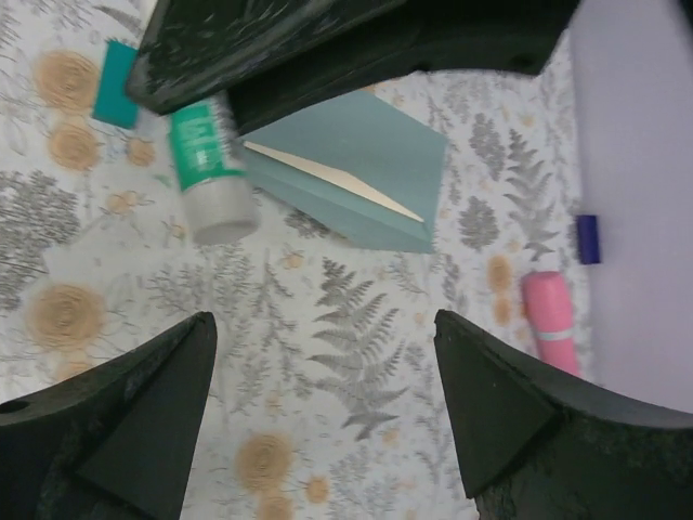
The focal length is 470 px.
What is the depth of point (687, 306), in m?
0.522
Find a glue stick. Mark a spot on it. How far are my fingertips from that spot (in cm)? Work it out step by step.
Where the fingertips would meet: pixel (323, 323), depth: about 14.9 cm
Glue stick: pixel (218, 200), depth: about 12.0 cm
Forward = object depth - fingertip depth = 12.0 - 14.9 = -2.9 cm
Right of the fingertips: about -2.7 cm
Down from the fingertips: about -3.5 cm
Total distance = sqrt(forward^2 + right^2 + down^2) = sqrt((-2.9)^2 + (-2.7)^2 + (-3.5)^2) = 5.3 cm
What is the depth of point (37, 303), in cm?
27.6
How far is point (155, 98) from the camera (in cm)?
12.0
